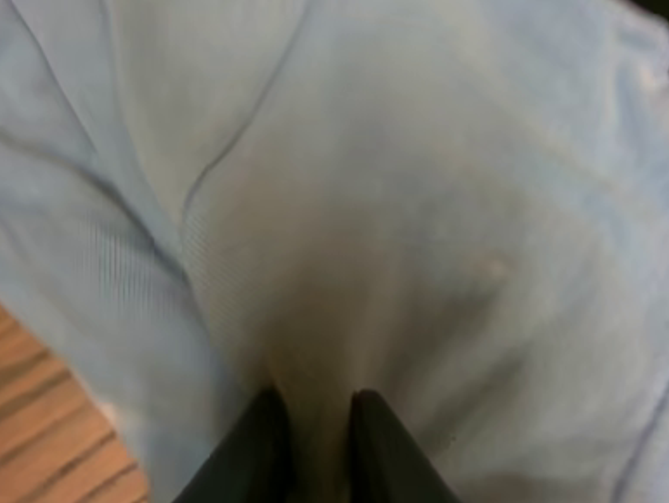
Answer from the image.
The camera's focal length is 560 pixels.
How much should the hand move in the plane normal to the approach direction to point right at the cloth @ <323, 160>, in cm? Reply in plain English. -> To center the cloth @ <323, 160> on the tool axis, the gripper moves 0.2 centimetres to the right and 2.5 centimetres up.
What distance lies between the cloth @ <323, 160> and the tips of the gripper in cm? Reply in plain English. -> The gap from the gripper tips to the cloth @ <323, 160> is around 6.6 centimetres.
